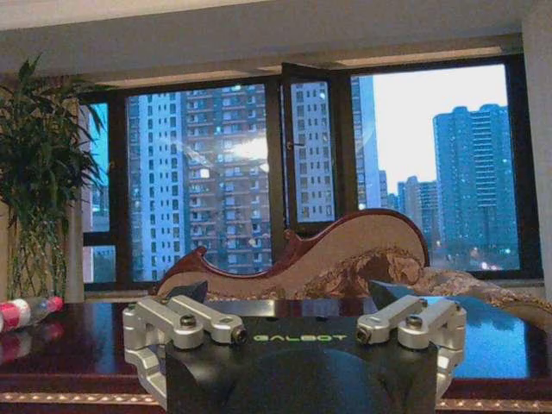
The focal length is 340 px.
pixel (399, 116) distance from lens (meters) ... 2.7
pixel (99, 230) to pixel (26, 318) straight line (meters) ... 2.4
3D distance between pixel (246, 285) and pixel (399, 116) (meters) ... 1.8
pixel (246, 285) range from camera (meters) ... 2.0
farther from lens, pixel (153, 269) or pixel (32, 49) ... pixel (153, 269)
pixel (76, 34) z distance from camera (meters) ... 2.0
farther target (pixel (26, 318), pixel (99, 230)) ... pixel (99, 230)
